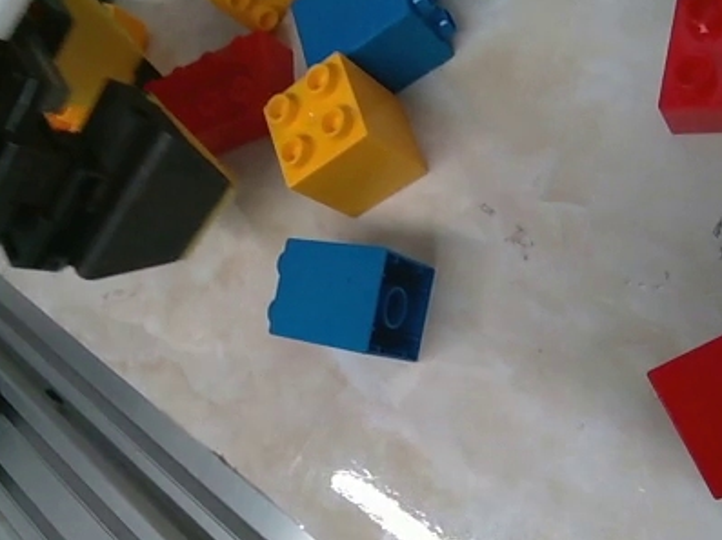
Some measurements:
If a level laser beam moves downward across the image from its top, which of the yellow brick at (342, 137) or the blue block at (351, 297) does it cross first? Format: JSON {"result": "the yellow brick"}
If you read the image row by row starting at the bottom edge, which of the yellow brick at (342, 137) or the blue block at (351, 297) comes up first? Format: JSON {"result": "the blue block"}
